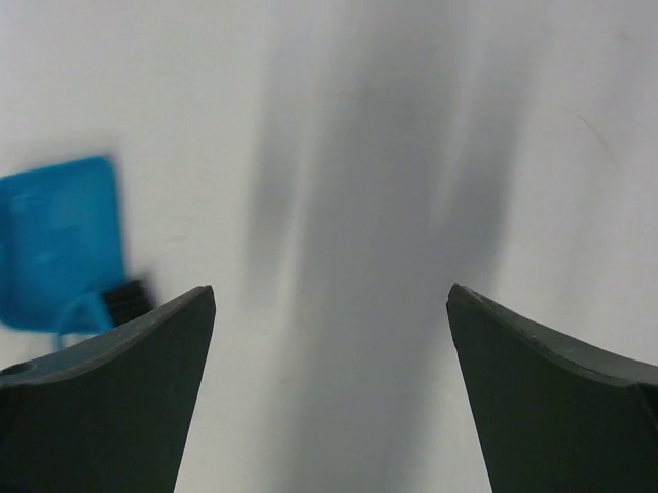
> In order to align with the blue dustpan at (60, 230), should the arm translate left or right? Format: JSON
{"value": "left"}
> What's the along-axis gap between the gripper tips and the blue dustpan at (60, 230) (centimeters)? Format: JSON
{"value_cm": 12.2}
